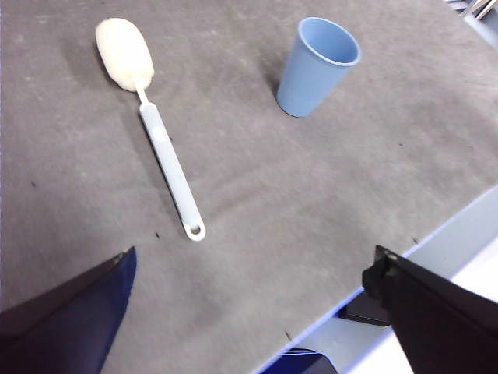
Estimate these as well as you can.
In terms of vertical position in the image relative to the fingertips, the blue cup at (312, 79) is further up.
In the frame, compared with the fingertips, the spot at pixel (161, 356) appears lower.
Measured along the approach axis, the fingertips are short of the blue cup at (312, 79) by 34.0 centimeters.
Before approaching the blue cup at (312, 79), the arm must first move 7.1 centimeters to the right and 4.3 centimeters up.
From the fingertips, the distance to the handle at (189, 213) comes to 23.1 centimeters.
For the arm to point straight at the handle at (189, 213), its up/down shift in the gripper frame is 7.7 centimeters down.
